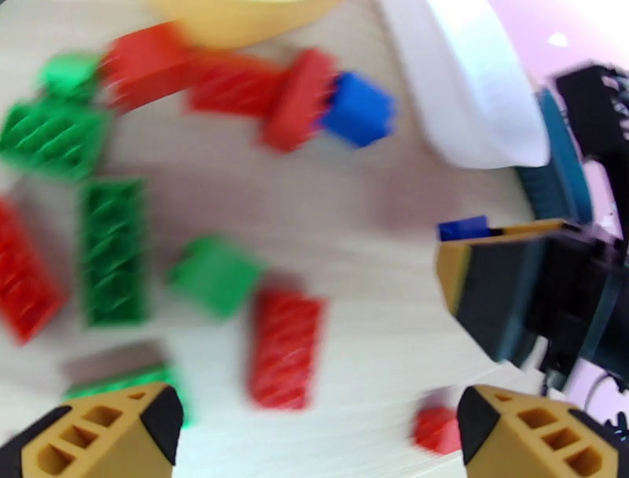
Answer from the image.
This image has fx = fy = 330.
Width-wise, the red lego at pixel [289, 319] comes in at 3 cm.
From the lens, the red lego at pixel [289, 319] is about 16 cm away.
Of the yellow container at pixel [212, 23] and the blue brick at pixel [361, 113], the one farther from the camera is the blue brick.
